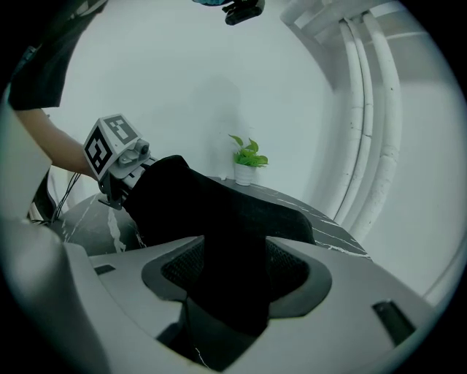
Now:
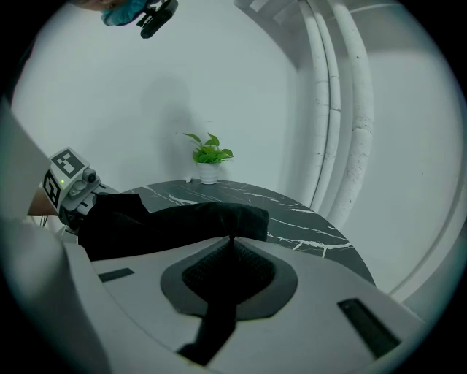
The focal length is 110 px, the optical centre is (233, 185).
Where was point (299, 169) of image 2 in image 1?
[325, 186]
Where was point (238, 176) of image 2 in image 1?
[268, 183]
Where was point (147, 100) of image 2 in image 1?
[197, 96]
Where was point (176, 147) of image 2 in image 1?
[218, 146]
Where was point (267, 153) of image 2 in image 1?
[298, 166]
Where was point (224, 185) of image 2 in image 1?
[257, 188]
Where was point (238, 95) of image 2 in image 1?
[281, 107]
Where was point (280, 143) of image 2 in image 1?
[311, 158]
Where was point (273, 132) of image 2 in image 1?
[307, 147]
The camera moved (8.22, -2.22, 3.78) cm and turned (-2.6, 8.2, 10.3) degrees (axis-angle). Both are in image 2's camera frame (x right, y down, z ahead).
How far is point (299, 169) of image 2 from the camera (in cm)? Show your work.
Same point in image 1: (325, 186)
Lens distortion: too large to triangulate
Depth ~ 71.3 cm
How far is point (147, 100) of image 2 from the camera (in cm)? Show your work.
Same point in image 1: (197, 96)
Lens distortion: too large to triangulate
Depth ~ 34.4 cm
